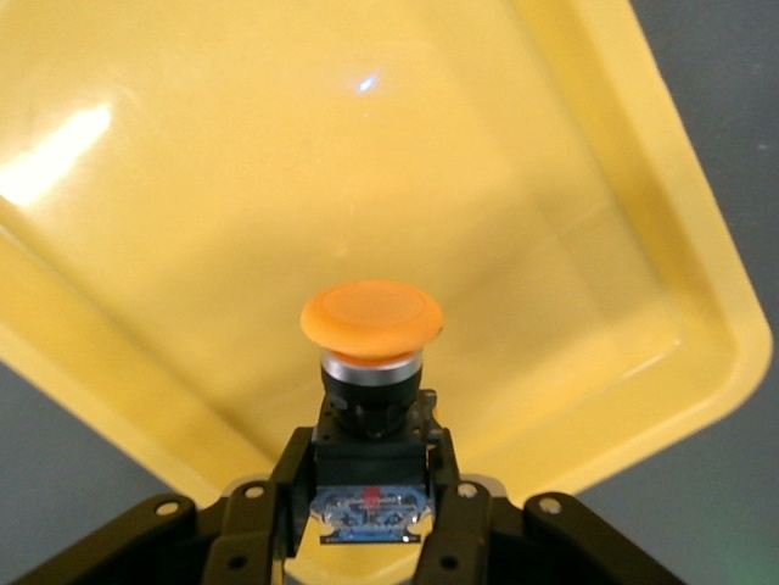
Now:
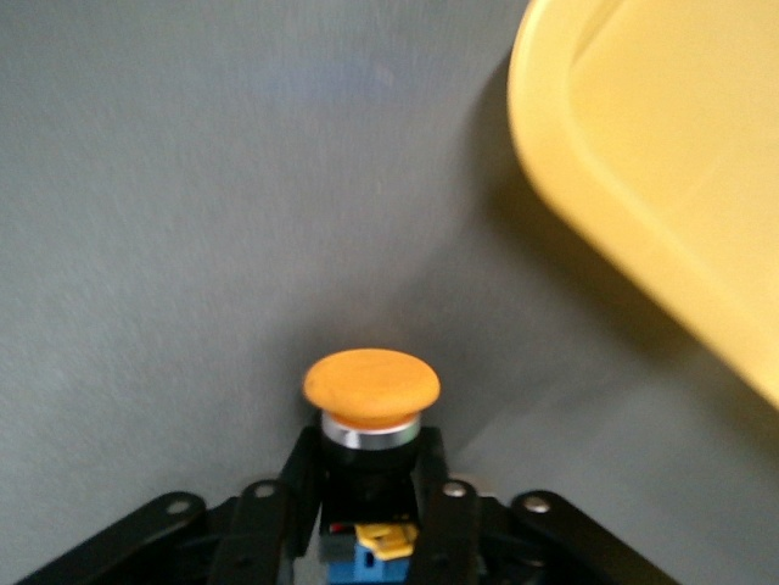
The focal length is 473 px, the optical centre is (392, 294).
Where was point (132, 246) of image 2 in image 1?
out of view
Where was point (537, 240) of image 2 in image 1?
out of view
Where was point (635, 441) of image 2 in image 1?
[20, 389]
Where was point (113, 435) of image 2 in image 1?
out of view
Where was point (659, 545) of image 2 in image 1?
[53, 463]
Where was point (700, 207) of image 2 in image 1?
[46, 239]
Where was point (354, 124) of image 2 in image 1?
out of view
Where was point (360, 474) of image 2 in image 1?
moved
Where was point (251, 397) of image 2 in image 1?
out of view
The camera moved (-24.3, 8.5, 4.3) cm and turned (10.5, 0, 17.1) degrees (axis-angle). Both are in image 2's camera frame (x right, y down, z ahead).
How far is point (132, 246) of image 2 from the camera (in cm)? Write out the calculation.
In image 1: out of view, so can't triangulate
Estimated depth: about 13.3 cm
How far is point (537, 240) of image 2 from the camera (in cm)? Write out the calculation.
In image 1: out of view, so can't triangulate
Estimated depth: about 14.8 cm
